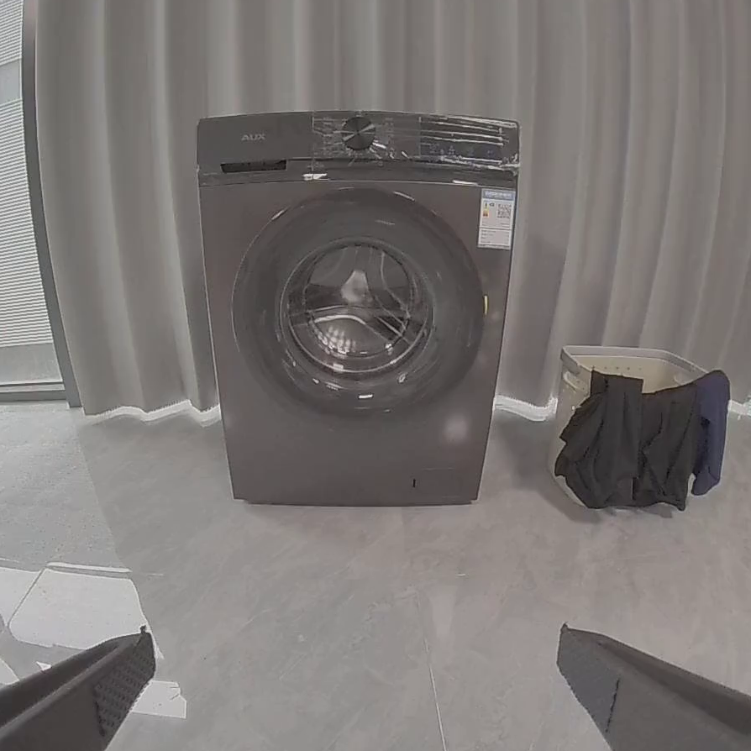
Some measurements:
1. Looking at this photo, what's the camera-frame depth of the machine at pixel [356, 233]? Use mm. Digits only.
759
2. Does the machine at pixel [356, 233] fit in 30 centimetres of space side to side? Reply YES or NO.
NO
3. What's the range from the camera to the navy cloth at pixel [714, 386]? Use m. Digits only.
0.835
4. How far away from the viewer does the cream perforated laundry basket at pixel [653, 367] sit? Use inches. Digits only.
42.5
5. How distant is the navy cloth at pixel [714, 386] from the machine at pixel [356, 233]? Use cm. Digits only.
88.5
